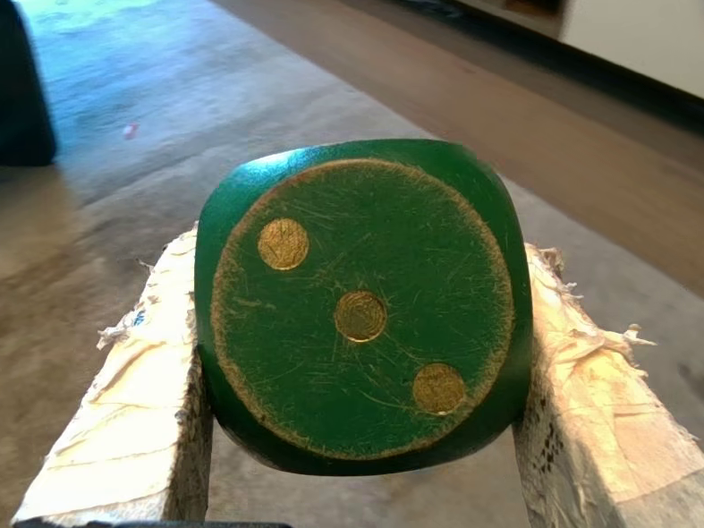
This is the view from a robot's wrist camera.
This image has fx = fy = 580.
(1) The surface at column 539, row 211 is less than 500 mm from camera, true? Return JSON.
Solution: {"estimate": false}
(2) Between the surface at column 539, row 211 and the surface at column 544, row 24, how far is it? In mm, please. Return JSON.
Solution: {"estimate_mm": 549}
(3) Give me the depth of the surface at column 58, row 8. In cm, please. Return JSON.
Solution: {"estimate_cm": 187.2}
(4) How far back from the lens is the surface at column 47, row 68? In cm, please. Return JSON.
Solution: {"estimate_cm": 155.8}
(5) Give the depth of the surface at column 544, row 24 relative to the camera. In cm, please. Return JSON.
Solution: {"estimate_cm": 139.5}
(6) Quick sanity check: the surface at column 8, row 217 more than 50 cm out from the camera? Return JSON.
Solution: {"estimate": true}
